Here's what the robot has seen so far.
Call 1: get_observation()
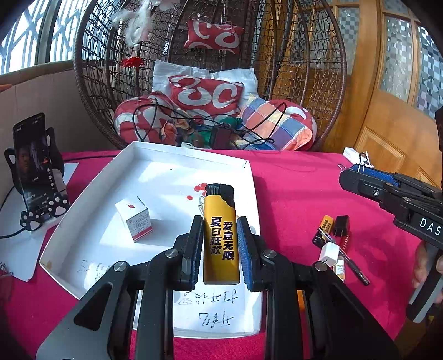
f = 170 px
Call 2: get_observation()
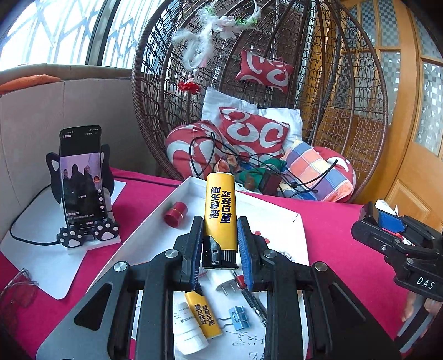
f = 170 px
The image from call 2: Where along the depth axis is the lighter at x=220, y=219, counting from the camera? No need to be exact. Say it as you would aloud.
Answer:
twelve centimetres
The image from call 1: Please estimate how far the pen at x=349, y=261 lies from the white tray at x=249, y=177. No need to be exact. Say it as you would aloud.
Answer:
twenty-four centimetres
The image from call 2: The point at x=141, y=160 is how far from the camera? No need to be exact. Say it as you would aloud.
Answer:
eighty centimetres
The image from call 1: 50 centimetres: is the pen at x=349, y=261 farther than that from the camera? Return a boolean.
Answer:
false
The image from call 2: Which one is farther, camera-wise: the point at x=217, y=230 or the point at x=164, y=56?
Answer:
the point at x=164, y=56
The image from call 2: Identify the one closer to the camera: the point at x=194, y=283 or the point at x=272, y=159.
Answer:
the point at x=194, y=283
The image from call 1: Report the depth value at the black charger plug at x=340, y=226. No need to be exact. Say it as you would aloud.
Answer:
twenty-five centimetres
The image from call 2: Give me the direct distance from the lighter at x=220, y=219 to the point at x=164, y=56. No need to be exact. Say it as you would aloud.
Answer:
sixty-three centimetres
